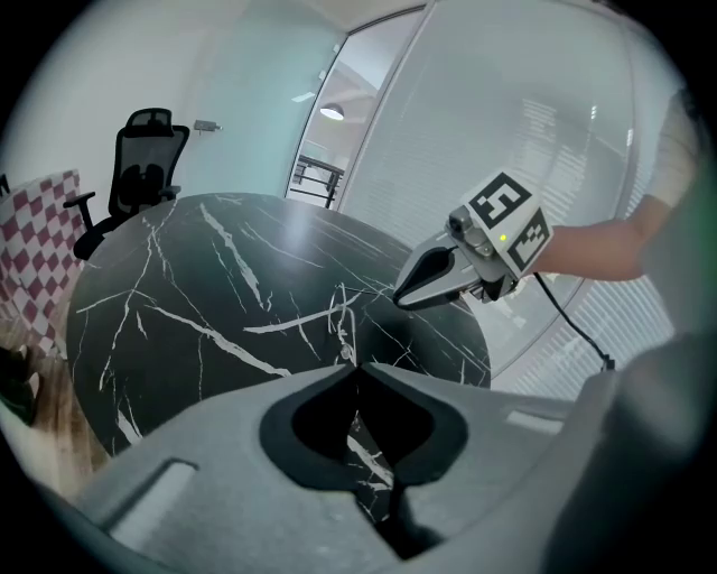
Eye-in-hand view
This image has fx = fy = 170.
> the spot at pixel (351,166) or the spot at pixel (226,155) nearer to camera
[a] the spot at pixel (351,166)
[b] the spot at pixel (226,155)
[a] the spot at pixel (351,166)
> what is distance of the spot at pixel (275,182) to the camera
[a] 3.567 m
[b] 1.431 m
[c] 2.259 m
[b] 1.431 m
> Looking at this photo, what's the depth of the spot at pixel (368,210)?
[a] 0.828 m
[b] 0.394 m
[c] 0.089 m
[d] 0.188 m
[a] 0.828 m
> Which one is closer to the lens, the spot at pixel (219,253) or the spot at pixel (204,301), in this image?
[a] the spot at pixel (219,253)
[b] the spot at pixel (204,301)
[b] the spot at pixel (204,301)
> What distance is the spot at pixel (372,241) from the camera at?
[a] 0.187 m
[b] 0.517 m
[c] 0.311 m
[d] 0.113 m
[b] 0.517 m
